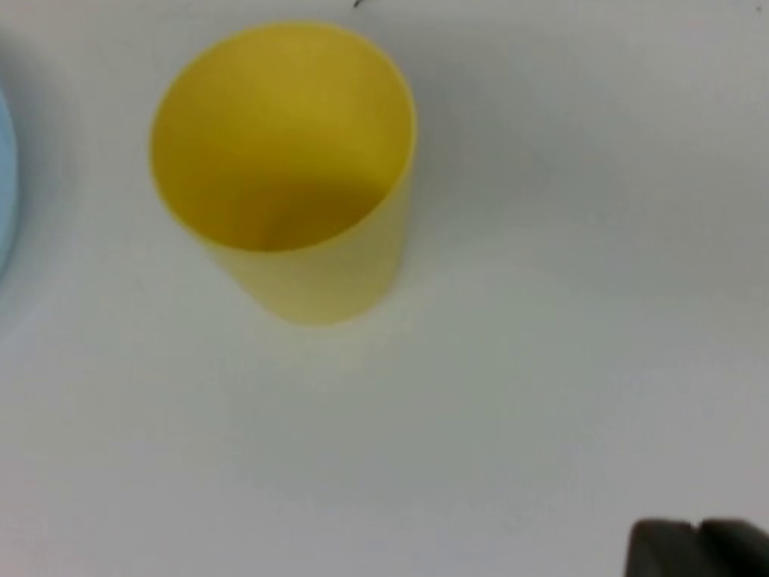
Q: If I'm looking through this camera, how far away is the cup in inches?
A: 13.0 in
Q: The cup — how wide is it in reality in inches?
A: 3.0 in
